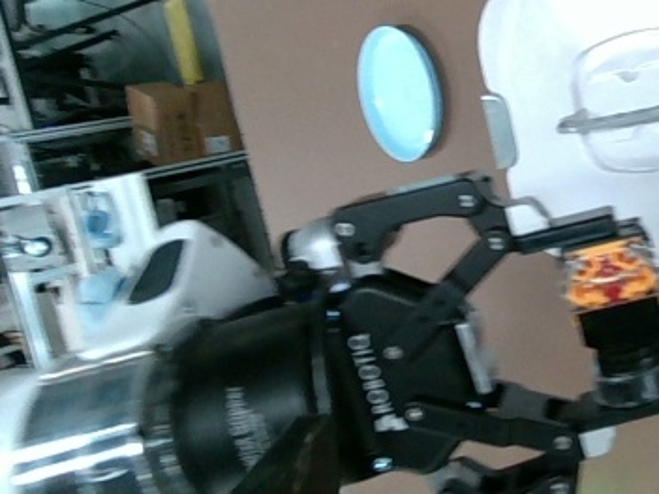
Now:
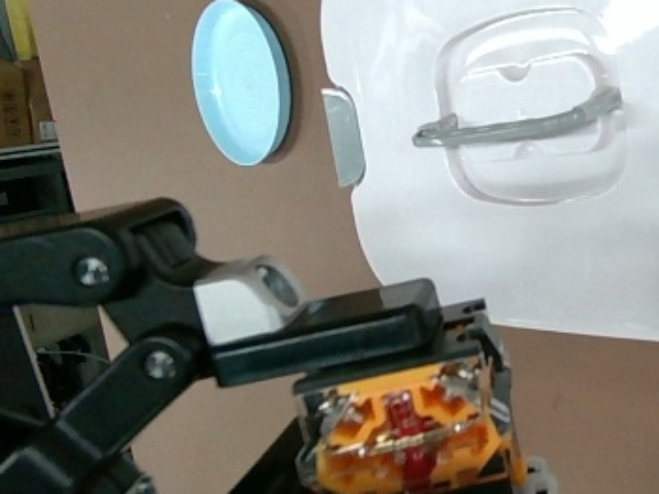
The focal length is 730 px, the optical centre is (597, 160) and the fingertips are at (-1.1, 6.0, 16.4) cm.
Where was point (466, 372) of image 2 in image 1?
[634, 245]
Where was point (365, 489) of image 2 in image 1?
[590, 300]
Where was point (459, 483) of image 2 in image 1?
[634, 298]
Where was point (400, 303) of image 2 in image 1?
[601, 214]
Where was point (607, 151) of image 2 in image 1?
out of view
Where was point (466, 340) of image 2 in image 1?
[633, 230]
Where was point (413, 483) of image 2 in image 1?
[612, 298]
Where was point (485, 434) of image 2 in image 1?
[646, 276]
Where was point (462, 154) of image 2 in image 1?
[592, 138]
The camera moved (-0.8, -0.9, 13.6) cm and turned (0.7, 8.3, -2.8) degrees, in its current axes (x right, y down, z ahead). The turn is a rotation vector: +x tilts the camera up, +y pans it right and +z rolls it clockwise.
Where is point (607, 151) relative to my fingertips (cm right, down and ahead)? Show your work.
Match in image 1: out of view, so can't triangulate
Depth by eye ≈ 34.8 cm
Right of the camera = (x - centre x) * depth / focal length = (607 - 597) * 34.8 / 730 = 0.5 cm
Down from the camera = (y - centre y) * depth / focal length = (151 - 160) * 34.8 / 730 = -0.4 cm
From the fingertips = (right, down, depth) - fingertips = (0.5, -0.4, 34.8) - (-1.1, 6.0, 16.4) = (1.6, -6.4, 18.4) cm
Between the fingers? no
